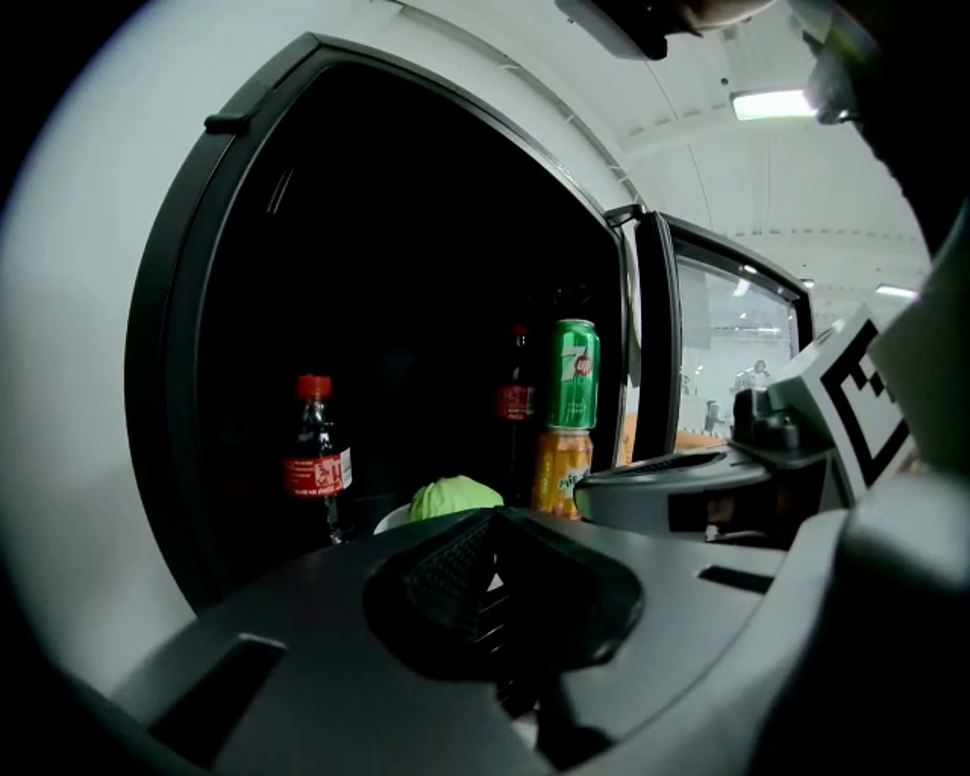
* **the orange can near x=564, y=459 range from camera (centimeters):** 21.1
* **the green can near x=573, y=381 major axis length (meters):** 0.102
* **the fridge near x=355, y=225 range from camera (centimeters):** 17.6
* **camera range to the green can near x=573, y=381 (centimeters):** 20.5
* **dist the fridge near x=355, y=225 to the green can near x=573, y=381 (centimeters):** 26.0
